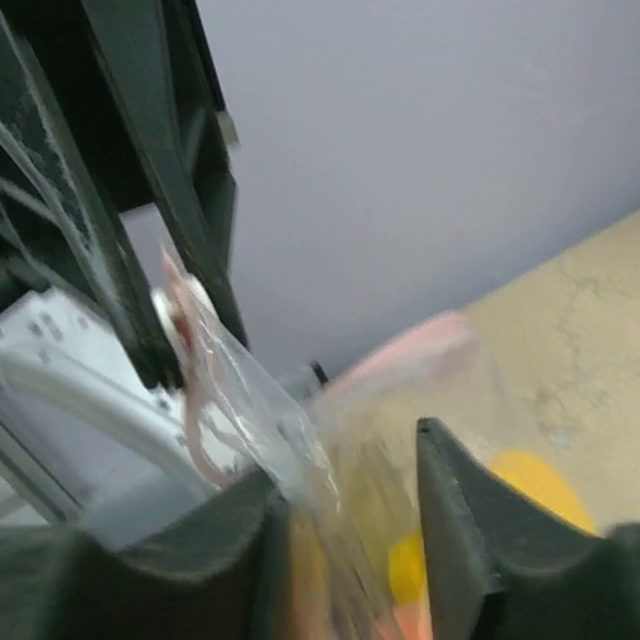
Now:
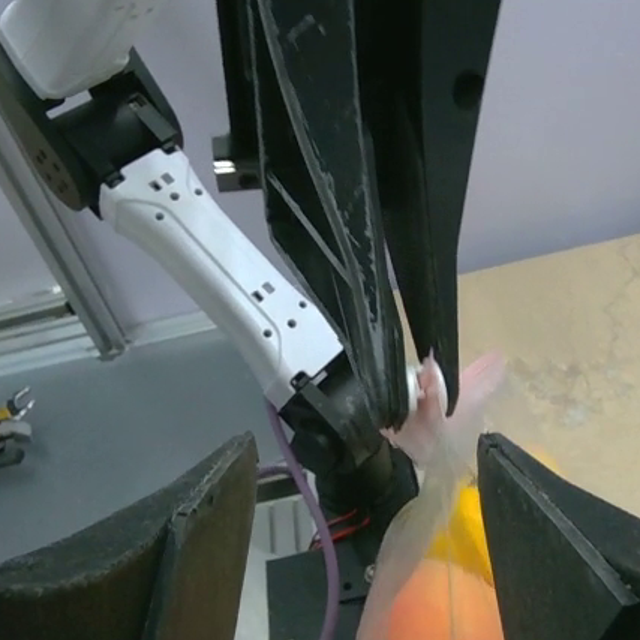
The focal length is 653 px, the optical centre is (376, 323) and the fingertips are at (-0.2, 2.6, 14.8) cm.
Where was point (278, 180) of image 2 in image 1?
out of view
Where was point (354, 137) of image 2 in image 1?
[3, 44]
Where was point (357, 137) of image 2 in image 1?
[7, 43]
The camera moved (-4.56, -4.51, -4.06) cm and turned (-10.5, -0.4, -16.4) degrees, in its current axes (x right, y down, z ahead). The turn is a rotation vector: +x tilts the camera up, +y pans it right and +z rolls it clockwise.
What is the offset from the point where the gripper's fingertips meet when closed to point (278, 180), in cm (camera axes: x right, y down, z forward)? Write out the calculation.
Match in image 1: out of view, so can't triangulate
Estimated depth ≈ 18.5 cm
Right of the camera = (x - centre x) · depth / focal length = (278 - 376) · 18.5 / 653 = -2.8 cm
Down from the camera = (y - centre y) · depth / focal length = (180 - 323) · 18.5 / 653 = -4.1 cm
From the fingertips = (right, down, depth) - fingertips = (-2.8, -4.1, 18.5) - (-0.2, 2.6, 14.8) = (-2.6, -6.7, 3.7) cm
Between the fingers? no
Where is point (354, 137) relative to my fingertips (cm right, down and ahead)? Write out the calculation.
Match in image 1: (3, 44)
Lens distortion: small
Corrected for the turn = (3, 44) rotated by (10.5, 0.4, 16.4) degrees = (87, -218)
Disparity in y = -218 - 137 = -355 px
Pixels from centre = -218 - 323 = -541 px
Depth = (focal length · move down - pixels from centre · move ahead) / disparity = (653 · (-4.51) - (-541) · (-4.06)) / (-355) = (-2945.03 - 2196.46) / (-355) = -5141.49 / (-355) = 14.5 cm
Right of the camera = (x - centre x) · depth / focal length = (354 - 376) · 14.5 / 653 = -0.5 cm
Down from the camera = (y - centre y) · depth / focal length = (137 - 323) · 14.5 / 653 = -4.1 cm
From the fingertips = (right, down, depth) - fingertips = (-0.5, -4.1, 14.5) - (-0.2, 2.6, 14.8) = (-0.3, -6.7, -0.3) cm
Between the fingers? no
